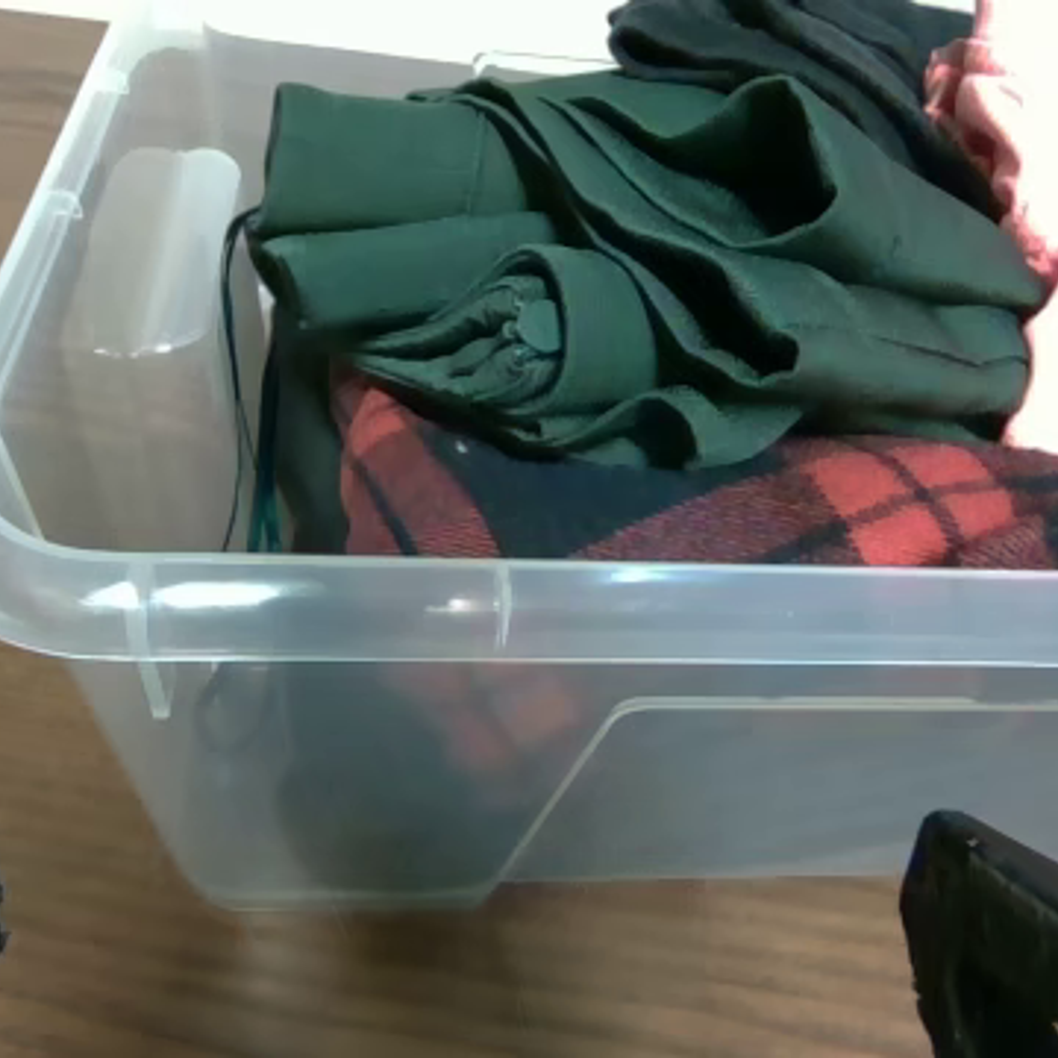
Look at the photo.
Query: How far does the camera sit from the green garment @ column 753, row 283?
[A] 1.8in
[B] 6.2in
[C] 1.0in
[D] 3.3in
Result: B
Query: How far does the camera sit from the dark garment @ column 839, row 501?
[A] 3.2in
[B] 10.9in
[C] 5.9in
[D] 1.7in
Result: C
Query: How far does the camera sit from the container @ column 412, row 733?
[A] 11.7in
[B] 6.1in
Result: B
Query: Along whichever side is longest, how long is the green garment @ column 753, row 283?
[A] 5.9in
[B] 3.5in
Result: A
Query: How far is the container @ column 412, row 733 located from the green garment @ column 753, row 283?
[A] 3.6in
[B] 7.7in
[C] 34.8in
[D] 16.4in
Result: A
